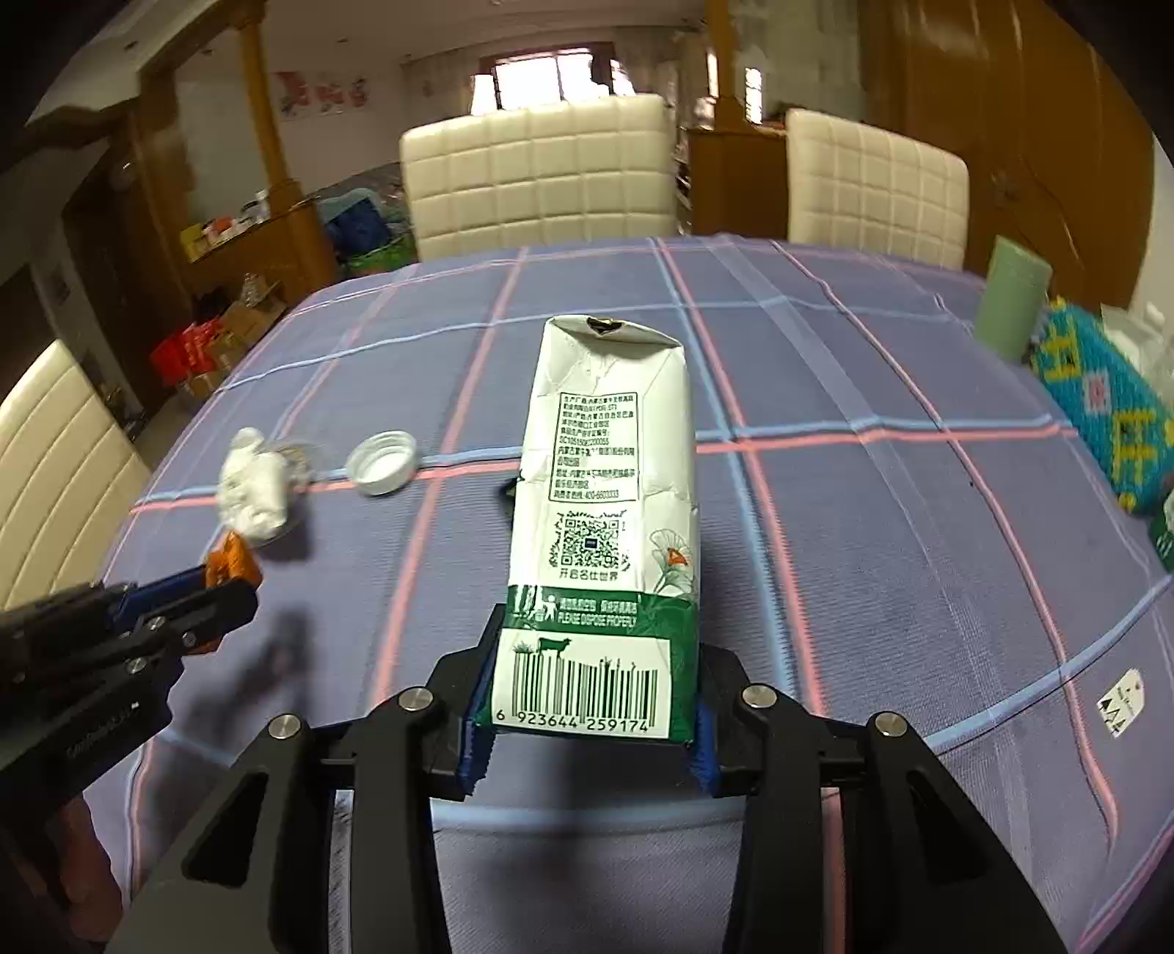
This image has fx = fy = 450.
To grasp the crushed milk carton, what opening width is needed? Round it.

4 centimeters

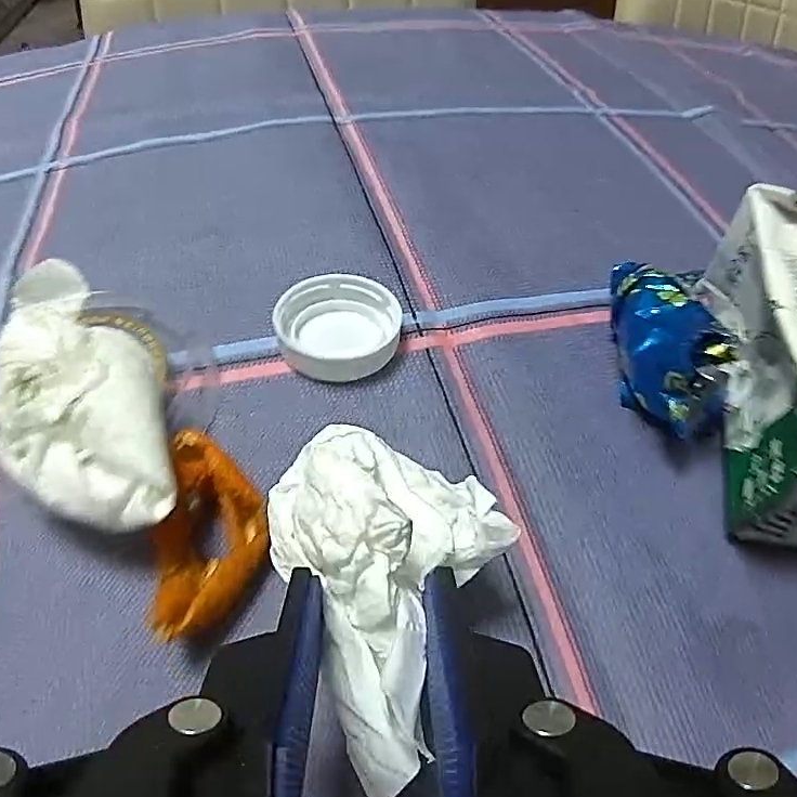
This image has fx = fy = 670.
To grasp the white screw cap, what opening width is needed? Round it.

4 centimeters

